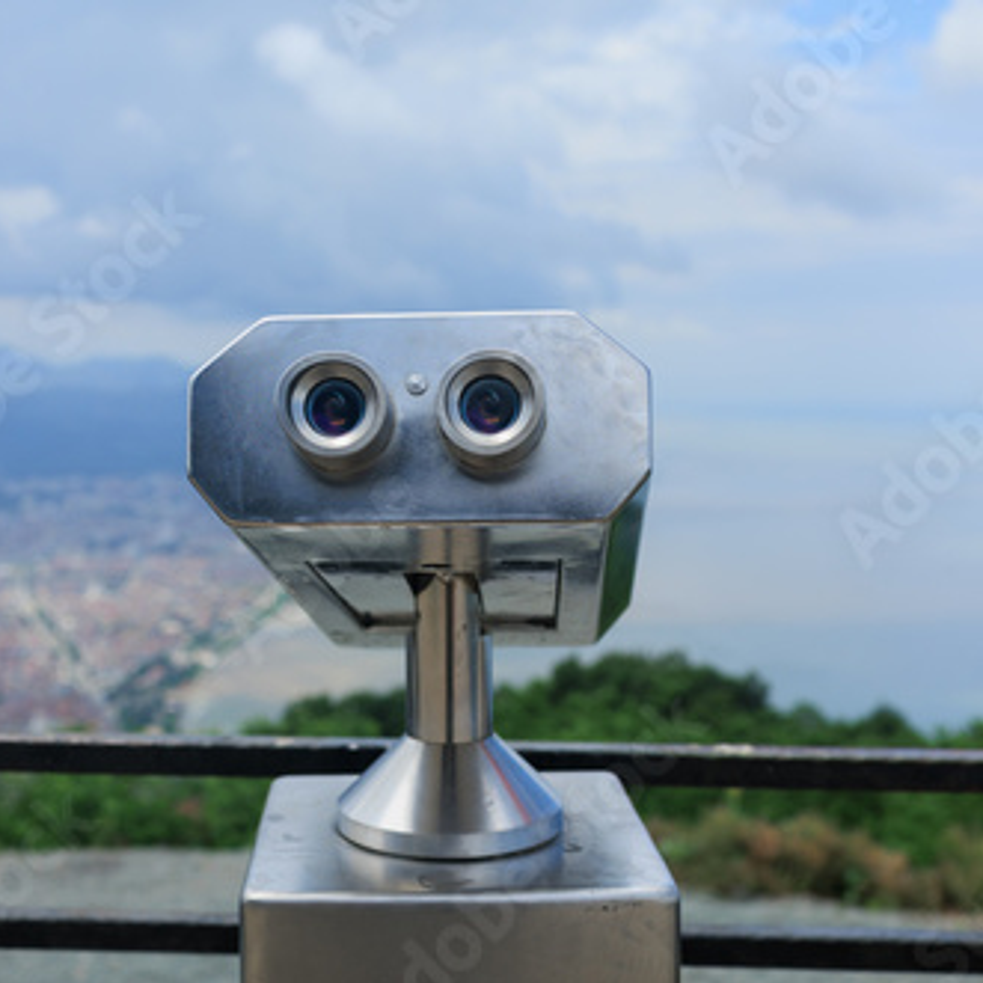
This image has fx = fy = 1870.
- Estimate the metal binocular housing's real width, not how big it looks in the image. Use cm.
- Looks like 17.7 cm.
